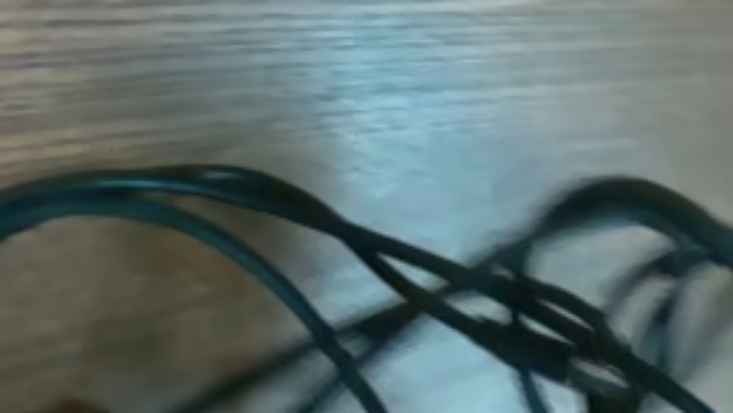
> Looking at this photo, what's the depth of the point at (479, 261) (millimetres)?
242 mm
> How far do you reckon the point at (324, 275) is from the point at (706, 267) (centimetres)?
15.8 cm
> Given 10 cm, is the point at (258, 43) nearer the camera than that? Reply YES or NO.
NO
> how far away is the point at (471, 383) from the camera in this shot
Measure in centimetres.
24.5 cm
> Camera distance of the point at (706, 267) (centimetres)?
30.8 cm
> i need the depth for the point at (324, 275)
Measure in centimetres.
21.3 cm
